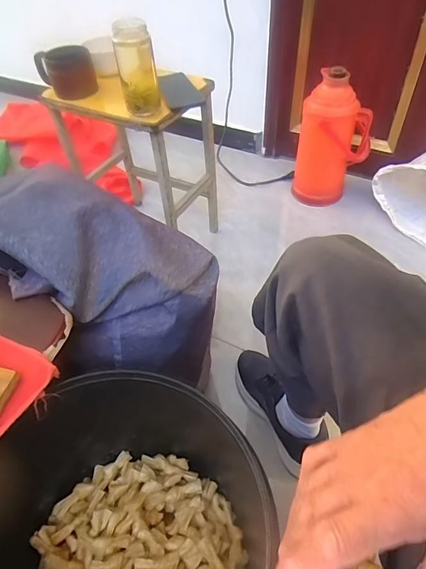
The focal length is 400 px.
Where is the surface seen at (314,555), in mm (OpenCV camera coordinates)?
(54, 144, 212)

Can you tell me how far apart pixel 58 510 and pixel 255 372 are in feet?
1.356

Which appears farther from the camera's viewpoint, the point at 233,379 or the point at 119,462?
the point at 233,379

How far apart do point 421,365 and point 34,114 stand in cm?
162.4

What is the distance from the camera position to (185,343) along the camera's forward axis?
1.995ft

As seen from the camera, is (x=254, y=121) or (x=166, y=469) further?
(x=254, y=121)

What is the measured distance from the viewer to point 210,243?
46.88 inches

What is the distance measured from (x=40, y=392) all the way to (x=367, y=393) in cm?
32.3

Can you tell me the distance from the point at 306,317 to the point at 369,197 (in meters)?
0.968

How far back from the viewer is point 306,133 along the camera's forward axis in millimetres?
1121

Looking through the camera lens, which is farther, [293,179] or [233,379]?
[293,179]

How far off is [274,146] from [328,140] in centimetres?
33.4

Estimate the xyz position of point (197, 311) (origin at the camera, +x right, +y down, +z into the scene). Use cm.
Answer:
(-2.4, 4.0, 59.9)

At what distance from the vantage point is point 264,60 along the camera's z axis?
1.169m

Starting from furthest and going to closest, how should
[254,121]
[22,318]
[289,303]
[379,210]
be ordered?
[254,121] > [379,210] > [22,318] > [289,303]

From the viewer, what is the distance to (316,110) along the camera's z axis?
1.050 meters

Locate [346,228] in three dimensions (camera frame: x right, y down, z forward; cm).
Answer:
(40.6, -16.8, 121.3)

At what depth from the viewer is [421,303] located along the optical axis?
37.1cm

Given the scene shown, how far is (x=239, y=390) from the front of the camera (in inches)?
33.77

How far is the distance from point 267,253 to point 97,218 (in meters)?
0.678

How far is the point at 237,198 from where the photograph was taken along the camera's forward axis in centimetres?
129.9

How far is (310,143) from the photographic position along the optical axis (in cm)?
113.3

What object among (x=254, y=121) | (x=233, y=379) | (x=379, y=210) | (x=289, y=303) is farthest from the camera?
(x=254, y=121)
